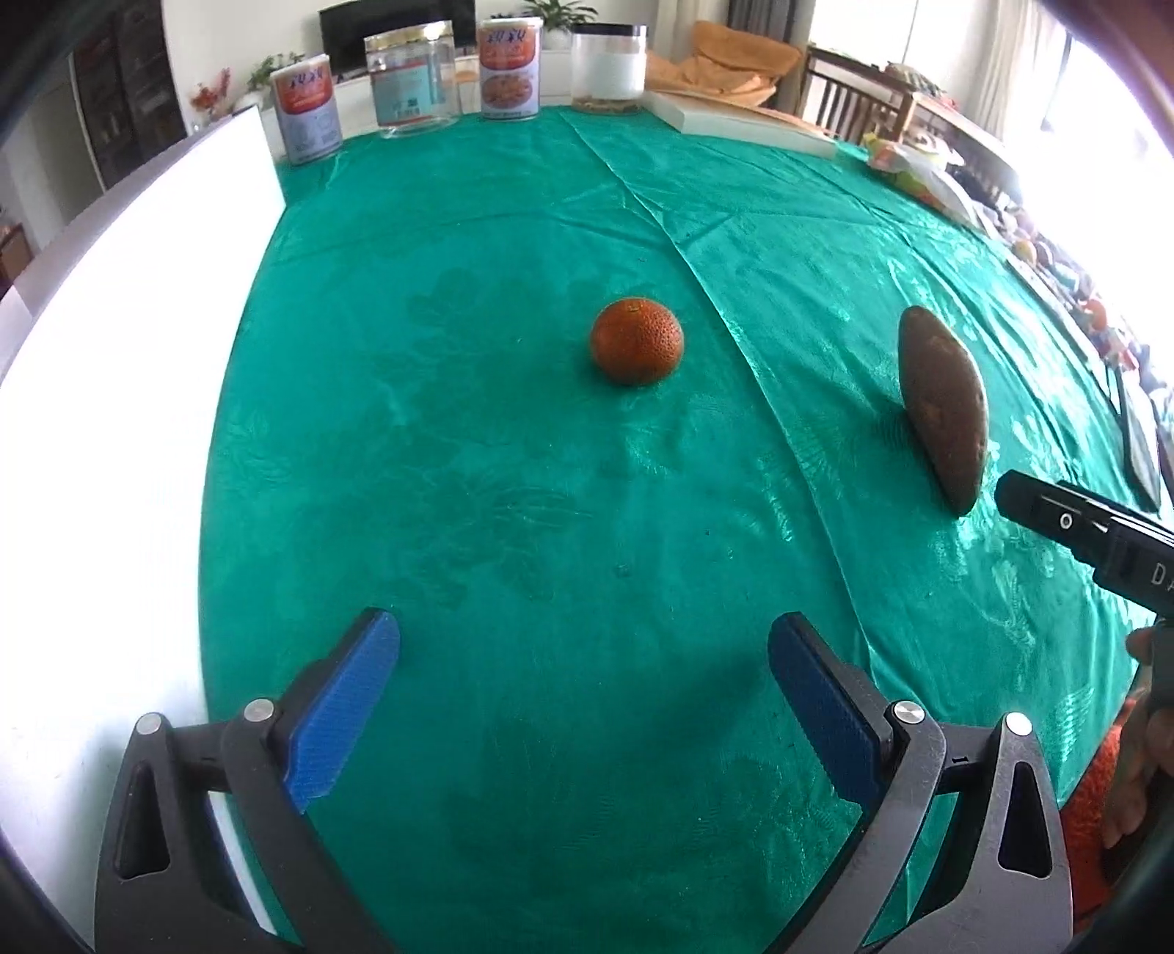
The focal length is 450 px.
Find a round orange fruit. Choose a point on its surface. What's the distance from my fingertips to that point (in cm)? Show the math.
Where the fingertips would meet: pixel (580, 603), depth ~ 13.1 cm
Round orange fruit: pixel (637, 339), depth ~ 14.3 cm
Ahead = object depth - fingertip depth = 14.3 - 13.1 = 1.2 cm
Right of the fingertips ~ 1.9 cm
Down from the fingertips ~ -8.3 cm
Straight-line distance = sqrt(ahead**2 + right**2 + down**2) = sqrt(1.2**2 + 1.9**2 + (-8.3)**2) = 8.6 cm
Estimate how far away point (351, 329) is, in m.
0.173
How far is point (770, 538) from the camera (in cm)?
13.1
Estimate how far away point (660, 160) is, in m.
0.288
